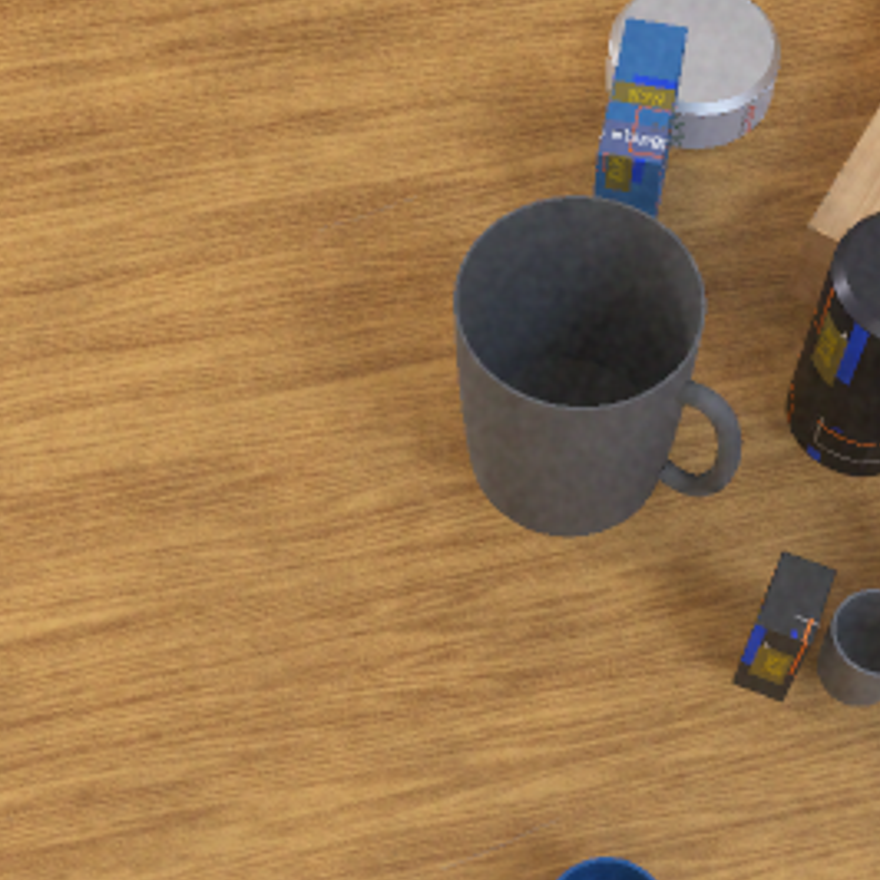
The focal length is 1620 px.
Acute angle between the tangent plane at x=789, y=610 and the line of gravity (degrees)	90
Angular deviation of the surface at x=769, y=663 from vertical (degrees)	0
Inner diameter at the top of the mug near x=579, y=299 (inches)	4
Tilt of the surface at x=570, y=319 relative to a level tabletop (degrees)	87
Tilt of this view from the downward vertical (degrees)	27
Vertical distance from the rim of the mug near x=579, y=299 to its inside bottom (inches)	5
